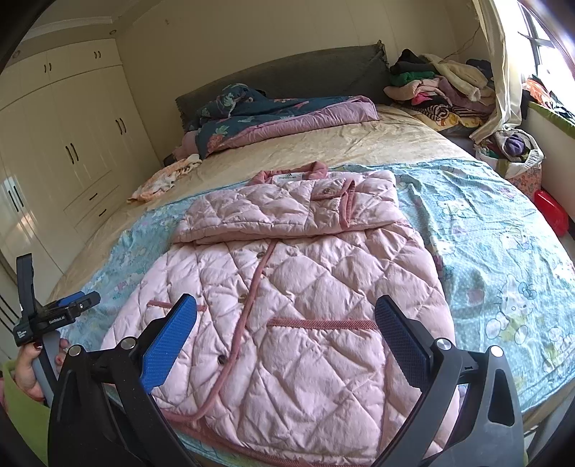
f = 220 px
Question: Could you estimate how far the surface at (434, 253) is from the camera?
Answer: 29.1 centimetres

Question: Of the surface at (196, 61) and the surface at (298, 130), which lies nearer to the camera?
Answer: the surface at (298, 130)

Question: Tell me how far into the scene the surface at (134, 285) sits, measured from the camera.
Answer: 44.8 centimetres

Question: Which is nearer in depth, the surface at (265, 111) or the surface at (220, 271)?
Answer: the surface at (220, 271)

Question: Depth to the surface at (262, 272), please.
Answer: 35.0 centimetres

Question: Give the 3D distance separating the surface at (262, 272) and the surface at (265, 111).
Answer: 137.5 centimetres

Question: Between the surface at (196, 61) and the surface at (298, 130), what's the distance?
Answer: 174.4 centimetres

